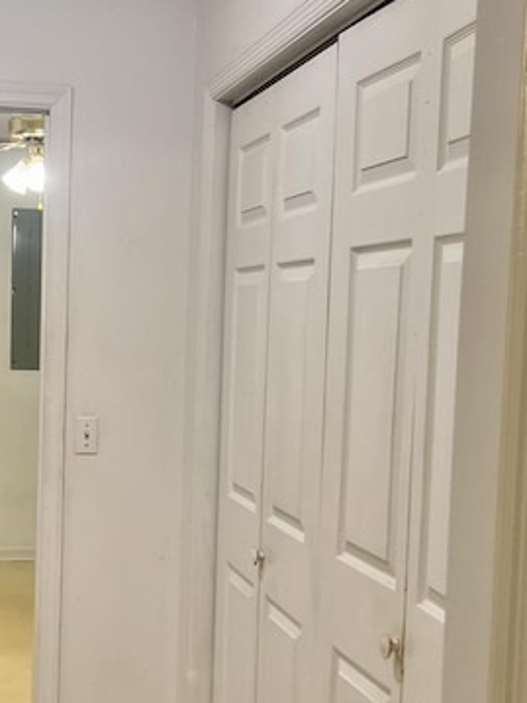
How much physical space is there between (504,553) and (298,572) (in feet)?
3.89

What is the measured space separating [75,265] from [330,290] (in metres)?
1.14

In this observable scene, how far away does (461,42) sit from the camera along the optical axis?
66.3 inches

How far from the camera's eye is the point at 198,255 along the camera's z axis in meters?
3.03

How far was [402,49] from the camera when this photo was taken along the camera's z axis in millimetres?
1881

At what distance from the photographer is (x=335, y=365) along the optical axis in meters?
2.11

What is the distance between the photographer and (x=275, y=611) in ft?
8.00

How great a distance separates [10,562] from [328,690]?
4360 mm

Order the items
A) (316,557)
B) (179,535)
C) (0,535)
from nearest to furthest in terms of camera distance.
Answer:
(316,557) → (179,535) → (0,535)

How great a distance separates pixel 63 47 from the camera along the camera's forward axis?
3064 millimetres

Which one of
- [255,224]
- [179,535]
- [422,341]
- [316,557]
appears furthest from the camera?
[179,535]

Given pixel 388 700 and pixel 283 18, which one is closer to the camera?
pixel 388 700

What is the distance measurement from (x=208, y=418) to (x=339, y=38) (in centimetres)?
118

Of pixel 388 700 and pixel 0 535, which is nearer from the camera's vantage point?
pixel 388 700

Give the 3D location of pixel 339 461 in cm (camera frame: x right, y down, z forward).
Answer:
(15, 22, 208)

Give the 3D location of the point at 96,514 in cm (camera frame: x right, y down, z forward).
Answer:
(-50, 49, 309)

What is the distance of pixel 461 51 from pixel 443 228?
264 millimetres

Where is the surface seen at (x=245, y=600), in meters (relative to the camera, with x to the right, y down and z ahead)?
(-0.05, 0.63, 2.66)

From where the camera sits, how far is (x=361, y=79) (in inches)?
80.7

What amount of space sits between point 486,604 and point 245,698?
1.62 meters

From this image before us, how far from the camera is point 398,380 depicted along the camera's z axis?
1.85 meters

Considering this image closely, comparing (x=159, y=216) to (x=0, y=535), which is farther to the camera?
(x=0, y=535)

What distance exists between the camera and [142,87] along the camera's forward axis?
3.12 m
